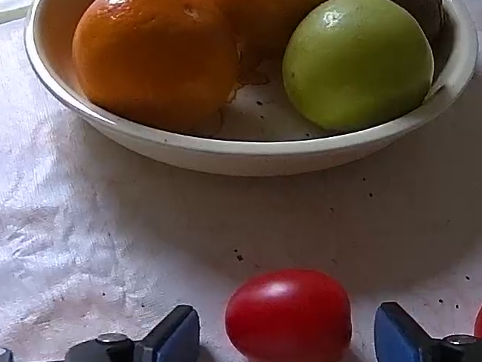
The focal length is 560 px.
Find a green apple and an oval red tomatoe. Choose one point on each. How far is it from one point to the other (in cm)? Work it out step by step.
Green apple: at (356, 62), depth: about 18.8 cm
Oval red tomatoe: at (289, 319), depth: about 14.5 cm
Difference across the image: about 8.2 cm
Depth difference = 18.8 - 14.5 = 4.3 cm
Straight-line distance = sqrt(difference across the image^2 + depth difference^2) = sqrt(8.2^2 + 4.3^2) = 9.3 cm
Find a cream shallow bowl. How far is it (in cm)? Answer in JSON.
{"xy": [457, 77], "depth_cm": 20.8}
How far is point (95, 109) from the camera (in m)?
0.177
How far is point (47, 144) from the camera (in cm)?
21.3
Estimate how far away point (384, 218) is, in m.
0.204
